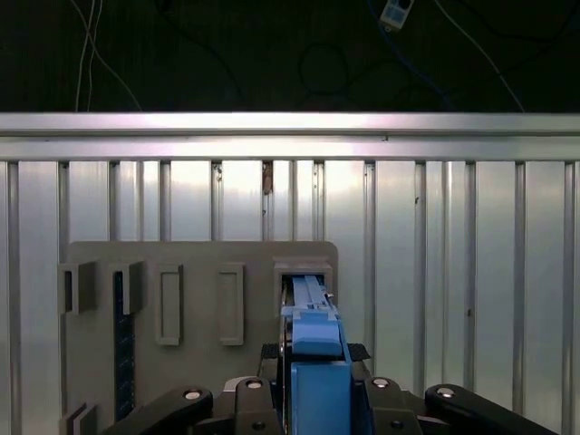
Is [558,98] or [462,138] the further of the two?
[558,98]

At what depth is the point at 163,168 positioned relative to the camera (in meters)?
0.282

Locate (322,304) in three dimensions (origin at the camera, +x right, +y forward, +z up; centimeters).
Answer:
(1.6, 16.6, -3.8)

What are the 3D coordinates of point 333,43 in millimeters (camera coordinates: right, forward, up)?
(135, 1072, 532)

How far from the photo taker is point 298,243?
27.3 cm

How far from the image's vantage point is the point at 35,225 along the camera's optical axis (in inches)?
10.94

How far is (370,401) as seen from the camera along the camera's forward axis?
0.335 ft

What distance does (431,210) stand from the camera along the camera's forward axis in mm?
282

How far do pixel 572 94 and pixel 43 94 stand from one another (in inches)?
63.08

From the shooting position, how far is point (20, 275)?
0.278m

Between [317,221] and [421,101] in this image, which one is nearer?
[317,221]

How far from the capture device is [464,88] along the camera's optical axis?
108.2cm

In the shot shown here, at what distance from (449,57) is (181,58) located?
31.84 inches

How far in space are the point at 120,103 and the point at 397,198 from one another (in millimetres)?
1033

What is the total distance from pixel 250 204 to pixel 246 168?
0.028 m

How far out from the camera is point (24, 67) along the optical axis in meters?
1.071

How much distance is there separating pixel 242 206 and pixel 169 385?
148 mm

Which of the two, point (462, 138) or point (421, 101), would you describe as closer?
point (462, 138)

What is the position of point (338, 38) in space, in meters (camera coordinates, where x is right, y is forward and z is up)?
(0.152, 1.072, 0.549)

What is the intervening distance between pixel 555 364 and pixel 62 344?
38.8 cm

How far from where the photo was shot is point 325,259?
0.272 meters
